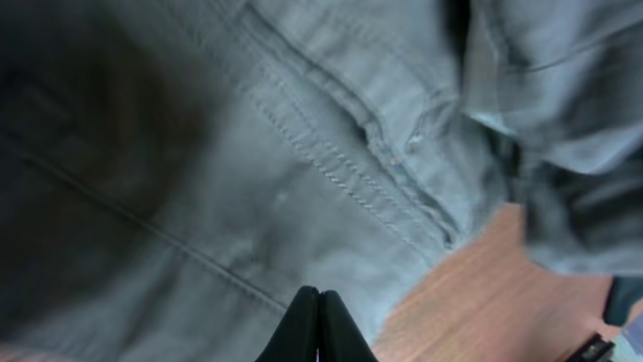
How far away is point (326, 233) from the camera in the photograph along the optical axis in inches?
5.23

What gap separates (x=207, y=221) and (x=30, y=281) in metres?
0.05

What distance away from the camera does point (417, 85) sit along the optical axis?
0.414ft

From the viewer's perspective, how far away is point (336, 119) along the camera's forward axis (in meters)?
0.12

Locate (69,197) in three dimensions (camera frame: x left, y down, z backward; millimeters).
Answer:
(70, 5, -94)

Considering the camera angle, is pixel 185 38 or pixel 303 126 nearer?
pixel 185 38

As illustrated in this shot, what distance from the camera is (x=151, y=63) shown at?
9.2 centimetres

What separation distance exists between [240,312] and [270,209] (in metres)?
0.04

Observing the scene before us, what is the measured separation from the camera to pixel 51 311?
0.10m

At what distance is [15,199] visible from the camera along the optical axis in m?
0.09

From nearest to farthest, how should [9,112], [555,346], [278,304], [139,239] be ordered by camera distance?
[9,112], [139,239], [278,304], [555,346]

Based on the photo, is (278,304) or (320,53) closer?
(320,53)

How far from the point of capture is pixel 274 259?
125mm

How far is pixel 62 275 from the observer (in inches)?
3.81

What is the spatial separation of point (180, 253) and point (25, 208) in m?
0.04

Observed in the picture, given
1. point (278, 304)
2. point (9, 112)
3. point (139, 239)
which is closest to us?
point (9, 112)

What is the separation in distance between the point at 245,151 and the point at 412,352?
0.631 ft

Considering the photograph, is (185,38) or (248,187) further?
(248,187)

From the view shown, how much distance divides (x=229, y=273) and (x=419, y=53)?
0.340ft

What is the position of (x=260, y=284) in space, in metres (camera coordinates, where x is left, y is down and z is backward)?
(0.022, 0.038, -0.125)

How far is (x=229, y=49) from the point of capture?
98 millimetres

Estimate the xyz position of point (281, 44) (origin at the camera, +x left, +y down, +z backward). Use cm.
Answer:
(1.2, -4.1, -10.2)
